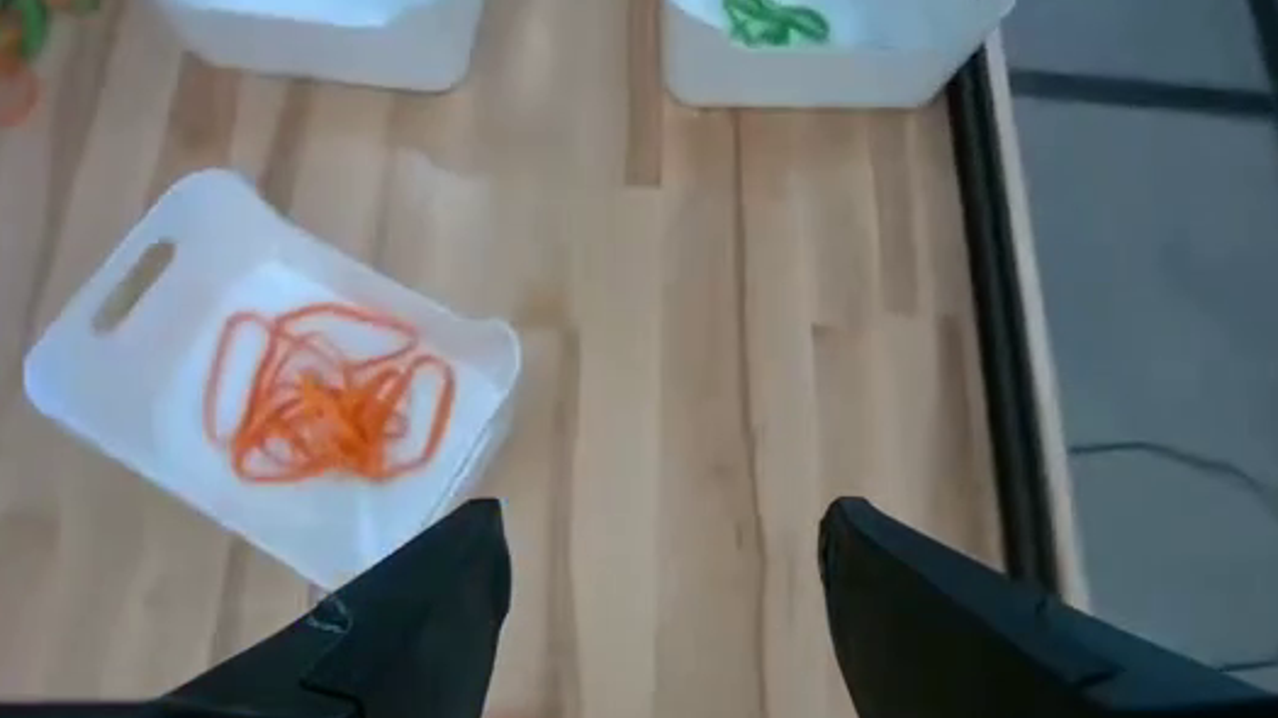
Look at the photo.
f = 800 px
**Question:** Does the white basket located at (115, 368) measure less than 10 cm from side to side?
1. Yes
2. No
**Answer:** 2. No

